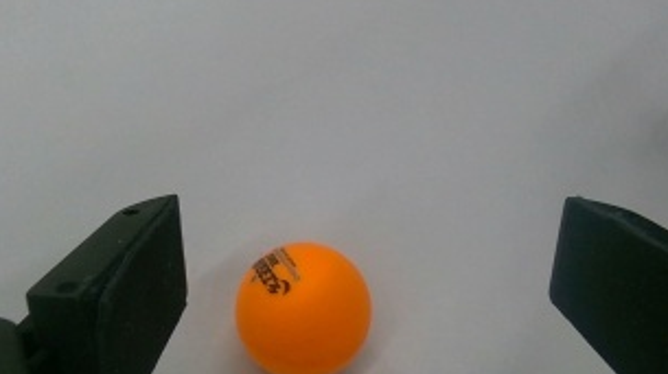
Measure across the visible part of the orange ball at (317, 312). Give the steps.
Physical size ≈ 3.8 cm
Edges: (237, 312), (371, 312)
Size in pixels = 371 - 237 = 134 px
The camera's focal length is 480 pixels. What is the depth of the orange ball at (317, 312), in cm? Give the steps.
Distance = focal length * physical size / size in pixels = 480 * 3.8 / 134 = 13.6 cm
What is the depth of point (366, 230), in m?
0.19
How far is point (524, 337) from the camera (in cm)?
17.3
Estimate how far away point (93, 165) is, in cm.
18.2
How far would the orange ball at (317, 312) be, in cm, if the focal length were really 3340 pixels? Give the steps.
Distance = focal length * physical size / size in pixels = 3340 * 3.8 / 134 = 94.7 cm
